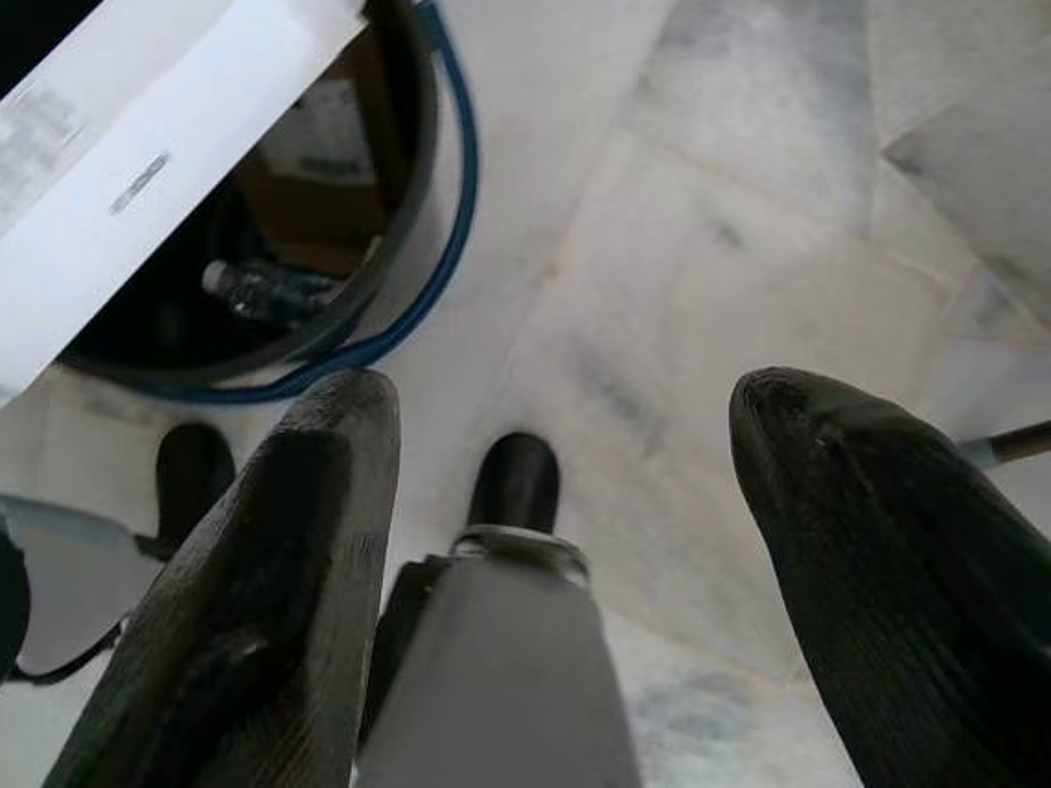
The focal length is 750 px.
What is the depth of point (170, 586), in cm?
6.5
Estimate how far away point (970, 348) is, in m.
0.632
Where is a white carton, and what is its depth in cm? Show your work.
Position in the image: (46, 207)
Edges: (19, 84), (169, 234)
Span in pixels = √((169 - 19)² + (234 - 84)²) = 212 px
Real span ≈ 10.6 cm
Distance from the camera = focal length × real span / span in pixels = 750 × 10.6 / 212 = 37.5 cm
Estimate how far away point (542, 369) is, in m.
0.656
